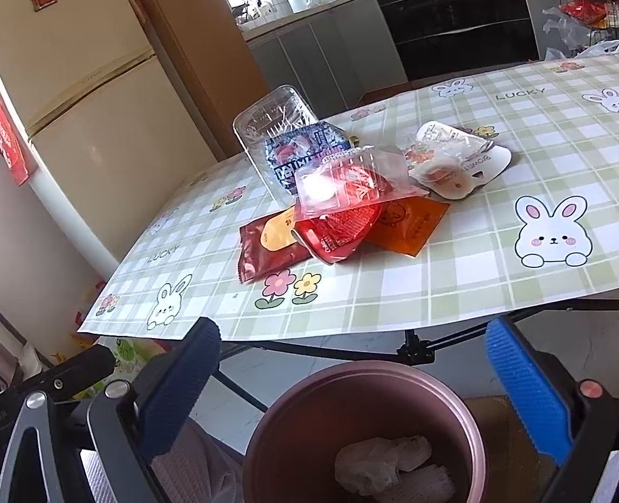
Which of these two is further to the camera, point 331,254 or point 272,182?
point 272,182

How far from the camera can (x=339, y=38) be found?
6.001ft

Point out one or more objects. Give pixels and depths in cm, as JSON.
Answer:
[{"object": "white torn wrapper", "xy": [456, 163], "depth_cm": 34.6}, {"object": "crumpled white tissue", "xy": [389, 473], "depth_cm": 35.7}, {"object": "orange packet", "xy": [411, 225], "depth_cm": 31.4}]

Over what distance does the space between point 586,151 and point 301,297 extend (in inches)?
14.17

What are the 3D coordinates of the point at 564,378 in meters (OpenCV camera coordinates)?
(0.065, 0.036, 0.064)

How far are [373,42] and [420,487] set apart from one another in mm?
2249

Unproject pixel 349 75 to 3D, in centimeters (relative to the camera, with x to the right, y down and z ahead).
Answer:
(23.0, -113.1, 191.4)

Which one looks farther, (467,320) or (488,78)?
(488,78)

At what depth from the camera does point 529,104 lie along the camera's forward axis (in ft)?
1.270

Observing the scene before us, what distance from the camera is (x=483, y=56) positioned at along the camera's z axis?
1.590 metres

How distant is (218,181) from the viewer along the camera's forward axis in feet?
2.380

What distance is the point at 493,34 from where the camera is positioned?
1.452m

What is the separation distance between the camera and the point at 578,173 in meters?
0.253

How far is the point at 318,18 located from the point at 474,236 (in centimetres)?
191.8

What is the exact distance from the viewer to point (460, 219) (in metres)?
0.297

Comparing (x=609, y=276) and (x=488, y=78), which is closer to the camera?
(x=609, y=276)

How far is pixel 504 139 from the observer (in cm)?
35.5

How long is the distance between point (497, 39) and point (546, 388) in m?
2.182
